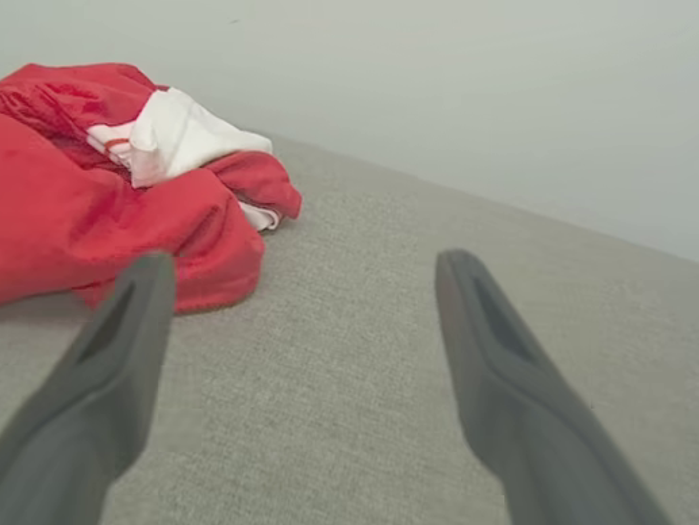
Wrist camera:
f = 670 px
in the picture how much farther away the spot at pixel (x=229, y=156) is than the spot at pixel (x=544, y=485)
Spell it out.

Twelve inches.

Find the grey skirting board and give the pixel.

Not visible.

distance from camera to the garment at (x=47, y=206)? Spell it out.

Ten inches.

